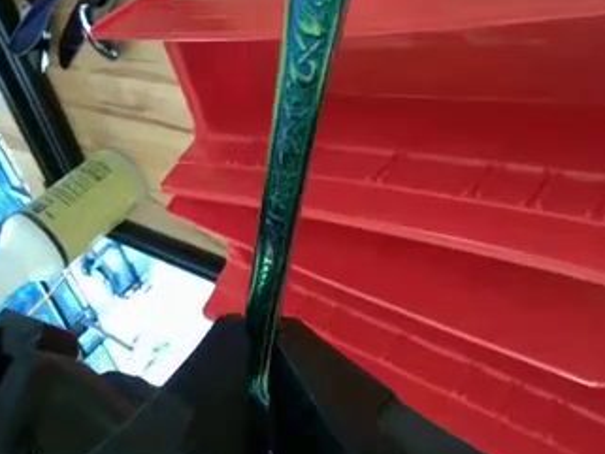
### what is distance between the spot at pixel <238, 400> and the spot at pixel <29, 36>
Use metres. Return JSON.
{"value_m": 0.524}

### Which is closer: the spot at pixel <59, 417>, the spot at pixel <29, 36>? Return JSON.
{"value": "spot at pixel <59, 417>"}

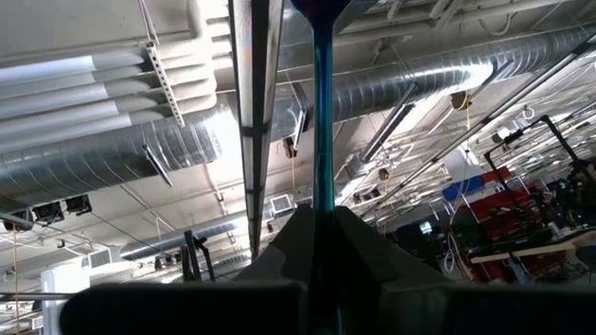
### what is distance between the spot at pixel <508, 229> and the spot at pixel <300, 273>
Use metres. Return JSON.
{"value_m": 3.883}

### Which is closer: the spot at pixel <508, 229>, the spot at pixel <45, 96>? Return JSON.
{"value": "spot at pixel <45, 96>"}

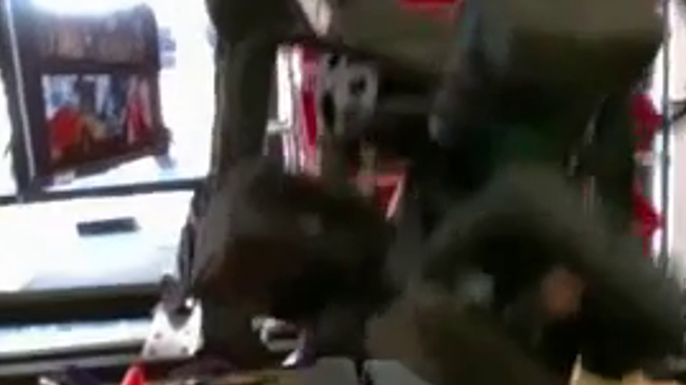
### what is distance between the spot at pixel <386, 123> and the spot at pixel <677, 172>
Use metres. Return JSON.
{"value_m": 3.057}

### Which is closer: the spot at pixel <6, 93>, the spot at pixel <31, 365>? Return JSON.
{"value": "spot at pixel <31, 365>"}

